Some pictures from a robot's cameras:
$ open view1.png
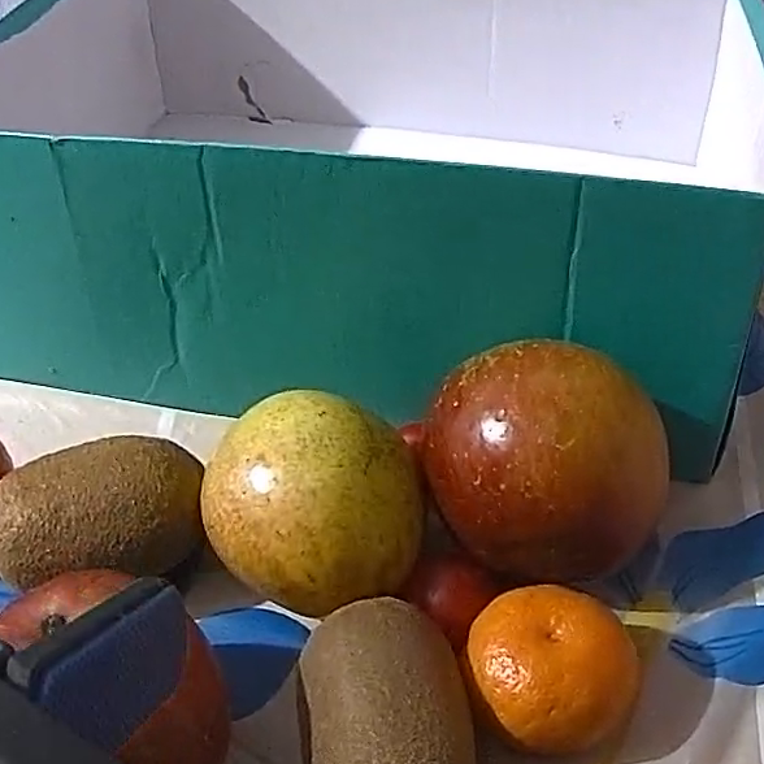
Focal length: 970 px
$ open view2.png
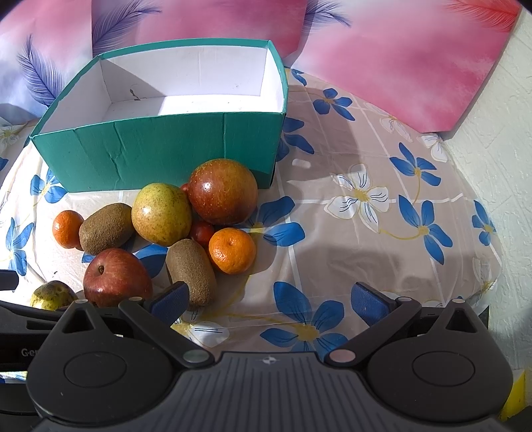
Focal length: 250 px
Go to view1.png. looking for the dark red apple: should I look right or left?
right
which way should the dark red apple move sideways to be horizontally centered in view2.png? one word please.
right
